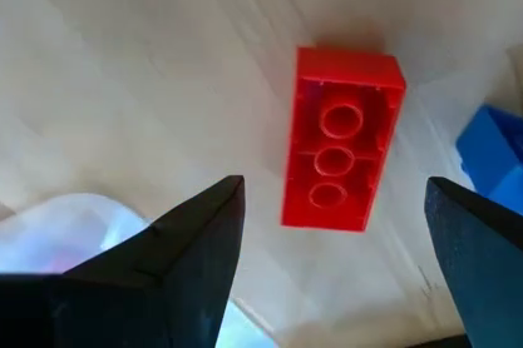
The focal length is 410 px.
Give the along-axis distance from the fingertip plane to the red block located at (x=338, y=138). Looks like 2.2 cm.
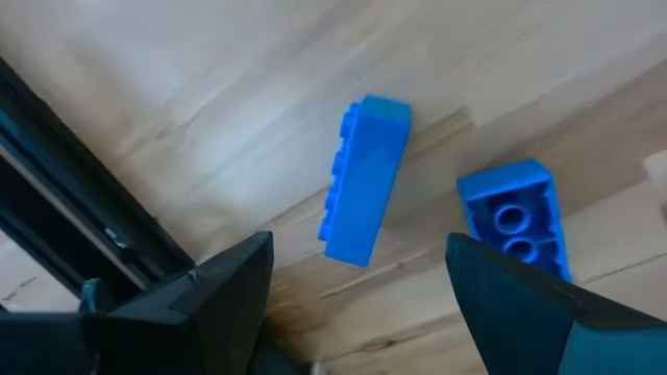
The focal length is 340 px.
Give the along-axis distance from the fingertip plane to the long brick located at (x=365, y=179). Looks like 2.0 cm.
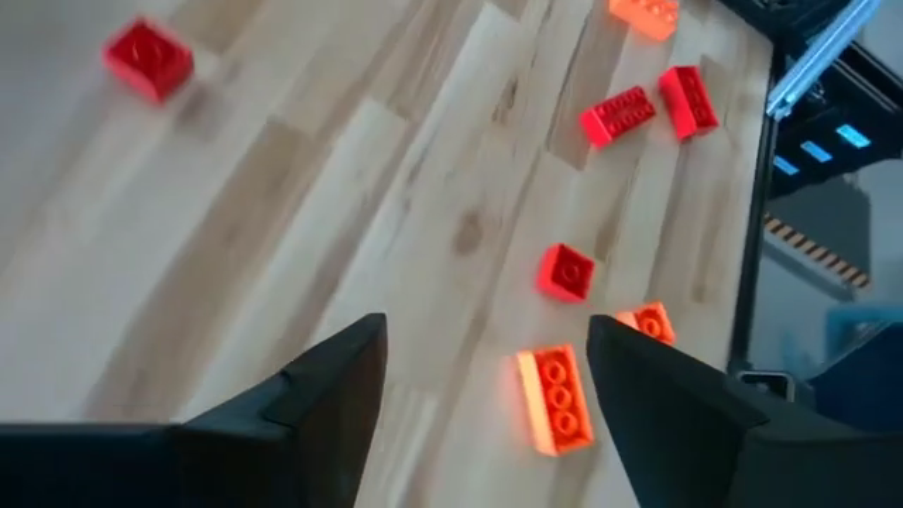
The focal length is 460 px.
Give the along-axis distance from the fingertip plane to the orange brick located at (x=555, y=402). Looks like 14.4 cm.
